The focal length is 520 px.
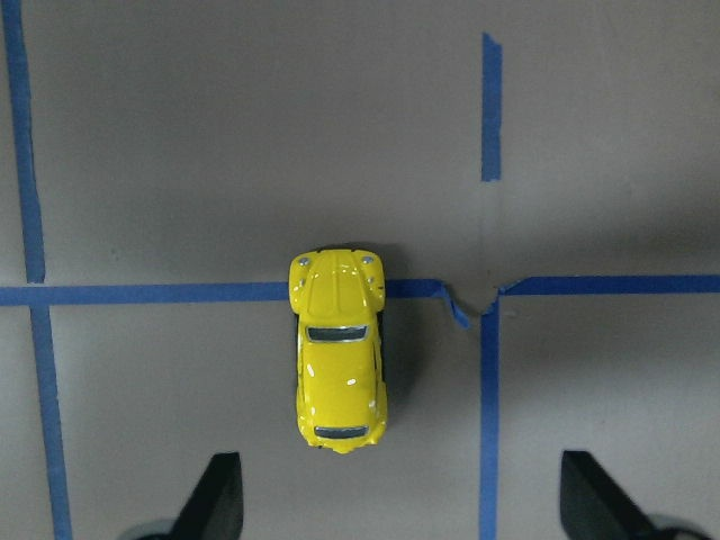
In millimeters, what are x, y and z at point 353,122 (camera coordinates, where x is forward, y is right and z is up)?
(268, -6, 76)

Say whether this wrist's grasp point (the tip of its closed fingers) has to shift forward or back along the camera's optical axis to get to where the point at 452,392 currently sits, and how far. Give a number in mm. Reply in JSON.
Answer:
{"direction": "forward", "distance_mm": 127}

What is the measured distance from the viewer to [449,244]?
277mm

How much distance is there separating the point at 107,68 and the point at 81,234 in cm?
8.6

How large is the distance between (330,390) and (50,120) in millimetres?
197

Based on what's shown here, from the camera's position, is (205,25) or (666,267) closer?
(205,25)

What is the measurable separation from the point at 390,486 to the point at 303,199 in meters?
0.168

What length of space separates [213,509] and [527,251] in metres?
0.211

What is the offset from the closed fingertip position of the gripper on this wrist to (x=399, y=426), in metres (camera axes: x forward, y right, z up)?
(0.130, 0.008, -0.029)

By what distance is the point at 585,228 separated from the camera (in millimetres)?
276

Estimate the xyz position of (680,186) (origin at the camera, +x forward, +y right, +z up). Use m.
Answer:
(0.274, 0.167, 0.044)

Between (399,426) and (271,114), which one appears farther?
(399,426)

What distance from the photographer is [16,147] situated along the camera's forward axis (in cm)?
26.4

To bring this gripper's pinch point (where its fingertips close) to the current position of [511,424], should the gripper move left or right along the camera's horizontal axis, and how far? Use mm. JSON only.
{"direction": "right", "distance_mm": 70}

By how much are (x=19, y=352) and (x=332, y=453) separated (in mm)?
178

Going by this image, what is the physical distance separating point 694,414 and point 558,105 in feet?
0.619

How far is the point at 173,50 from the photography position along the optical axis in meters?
0.261

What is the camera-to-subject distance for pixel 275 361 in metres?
0.284

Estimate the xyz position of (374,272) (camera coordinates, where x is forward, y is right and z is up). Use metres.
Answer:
(0.257, 0.005, -0.002)

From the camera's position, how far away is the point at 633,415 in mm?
291

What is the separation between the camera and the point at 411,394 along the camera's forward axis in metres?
0.288

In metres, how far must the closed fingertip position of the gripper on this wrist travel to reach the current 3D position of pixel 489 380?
0.138

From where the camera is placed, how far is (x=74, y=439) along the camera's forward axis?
28.6 centimetres

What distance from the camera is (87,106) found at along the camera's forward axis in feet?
0.864
